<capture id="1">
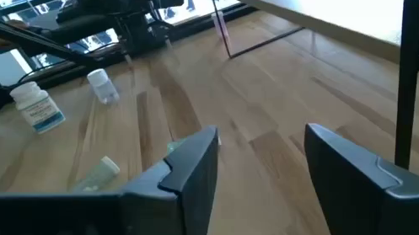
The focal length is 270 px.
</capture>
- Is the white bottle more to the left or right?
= left
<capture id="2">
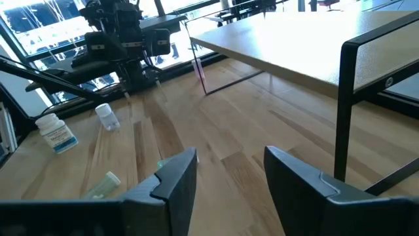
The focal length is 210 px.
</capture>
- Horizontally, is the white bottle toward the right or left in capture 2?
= left
